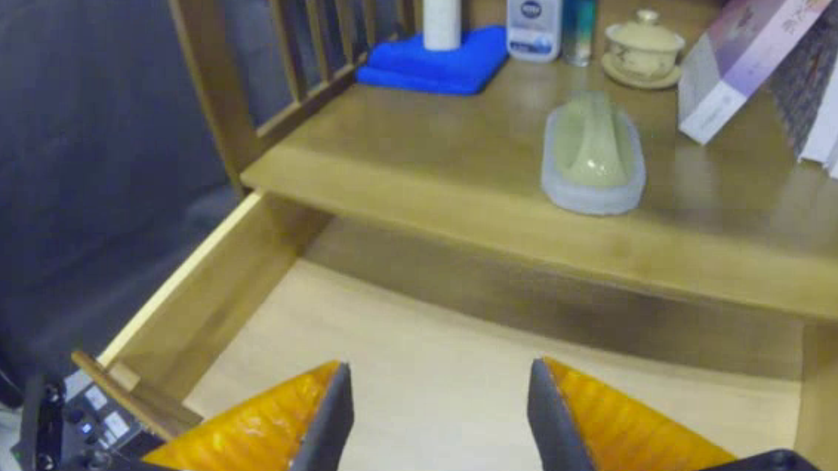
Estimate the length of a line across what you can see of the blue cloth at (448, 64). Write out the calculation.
Actual span ≈ 16.4 cm
Opposite edges: (357, 76), (507, 57)
Span in pixels = √((507 - 357)² + (76 - 57)²) = 151 px
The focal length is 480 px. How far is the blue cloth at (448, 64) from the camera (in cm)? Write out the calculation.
Distance = focal length × actual span / span in pixels = 480 × 16.4 / 151 = 52.1 cm
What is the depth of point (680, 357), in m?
0.340
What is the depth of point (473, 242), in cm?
30.2
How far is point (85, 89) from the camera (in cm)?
85.4
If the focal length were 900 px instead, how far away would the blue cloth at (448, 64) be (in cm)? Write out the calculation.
Distance = focal length × actual span / span in pixels = 900 × 16.4 / 151 = 97.7 cm
